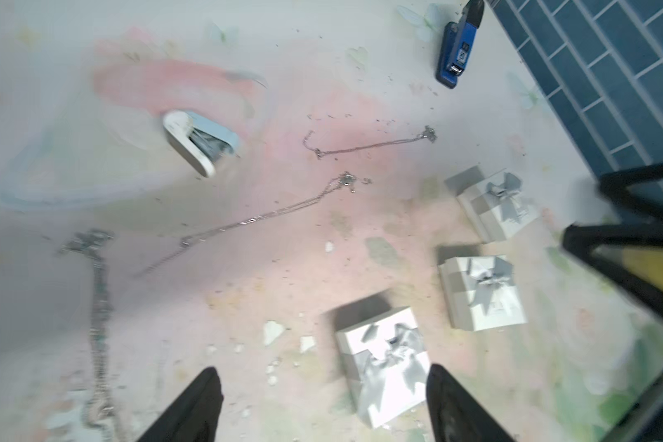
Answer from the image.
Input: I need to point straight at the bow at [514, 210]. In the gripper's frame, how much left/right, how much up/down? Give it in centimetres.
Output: Right: 24.6 cm, down: 7.1 cm.
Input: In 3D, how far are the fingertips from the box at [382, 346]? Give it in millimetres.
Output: 178 mm.
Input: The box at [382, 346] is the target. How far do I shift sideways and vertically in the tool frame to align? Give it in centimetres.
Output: Right: 5.4 cm, down: 12.8 cm.
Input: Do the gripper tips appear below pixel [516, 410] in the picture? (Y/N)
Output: N.
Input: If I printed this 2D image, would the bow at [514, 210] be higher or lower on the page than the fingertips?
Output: Higher.
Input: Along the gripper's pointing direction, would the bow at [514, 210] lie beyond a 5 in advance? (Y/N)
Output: Y.
